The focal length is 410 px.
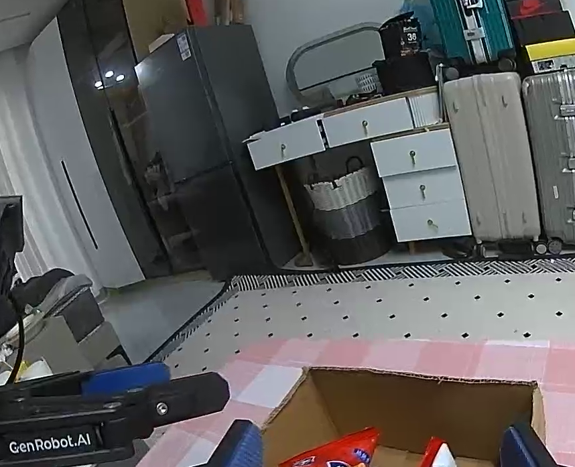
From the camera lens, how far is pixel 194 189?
8.003 ft

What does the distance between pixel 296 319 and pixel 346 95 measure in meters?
1.20

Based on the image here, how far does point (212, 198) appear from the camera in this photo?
93.83 inches

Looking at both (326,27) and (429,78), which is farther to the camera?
(326,27)

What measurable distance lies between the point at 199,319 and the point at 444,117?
1.57 meters

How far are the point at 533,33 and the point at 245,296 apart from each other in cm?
189.1

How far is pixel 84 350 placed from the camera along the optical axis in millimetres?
1721

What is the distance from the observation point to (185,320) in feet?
7.31

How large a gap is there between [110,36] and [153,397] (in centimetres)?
302.6

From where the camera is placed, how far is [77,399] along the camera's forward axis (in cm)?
12.8

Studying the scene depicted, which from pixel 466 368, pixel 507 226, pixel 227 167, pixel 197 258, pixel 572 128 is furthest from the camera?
pixel 197 258

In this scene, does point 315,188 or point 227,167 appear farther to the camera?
point 227,167

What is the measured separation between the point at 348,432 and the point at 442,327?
1.02 metres

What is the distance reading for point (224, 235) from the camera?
245.0 centimetres

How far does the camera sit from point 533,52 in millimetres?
1364

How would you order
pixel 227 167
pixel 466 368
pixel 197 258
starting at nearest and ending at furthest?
pixel 466 368
pixel 227 167
pixel 197 258

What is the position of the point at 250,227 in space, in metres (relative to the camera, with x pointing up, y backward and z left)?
(0.037, -2.314, 0.208)

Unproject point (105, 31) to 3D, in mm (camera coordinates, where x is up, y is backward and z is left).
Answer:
(1485, -2483, 1348)

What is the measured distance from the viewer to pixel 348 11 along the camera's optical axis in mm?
2080

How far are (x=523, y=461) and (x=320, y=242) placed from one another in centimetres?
219.0

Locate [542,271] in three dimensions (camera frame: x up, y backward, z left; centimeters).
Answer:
(-11.0, -136.6, -97.1)

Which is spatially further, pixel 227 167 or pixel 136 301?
pixel 136 301

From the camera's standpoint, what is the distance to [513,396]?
238mm
